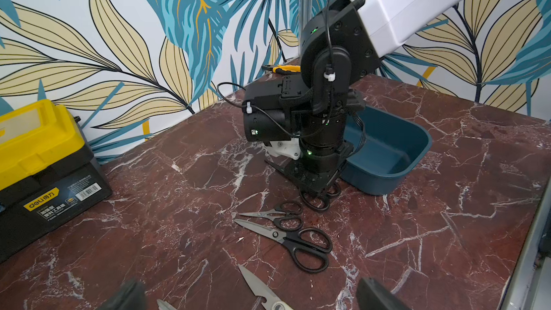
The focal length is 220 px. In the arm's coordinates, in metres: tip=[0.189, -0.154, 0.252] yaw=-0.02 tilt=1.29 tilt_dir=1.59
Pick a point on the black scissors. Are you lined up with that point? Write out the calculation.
Black scissors: pixel (289, 208)
Where the gripper would land if it went straight down: below the picture
Gap right in the picture ≈ 0.046 m
Gap up in the picture ≈ 0.211 m
Picture right, in the arm's axes = (cos(yaw), sin(yaw)) = (cos(-0.02), sin(-0.02)) = (1.000, -0.020)
Picture up, in the arm's axes = (-sin(yaw), cos(yaw)) = (0.020, 1.000)
Move = gap right × picture right + gap up × picture up = 0.046 × (1.000, -0.020) + 0.211 × (0.020, 1.000) = (0.050, 0.210) m
Goal = tip + move = (0.189, -0.154) + (0.050, 0.210) = (0.239, 0.056) m
Length of the move = √(0.050² + 0.210²) = 0.216 m
Lined up (within 0.02 m)? 0.216 ≥ 0.02, so no
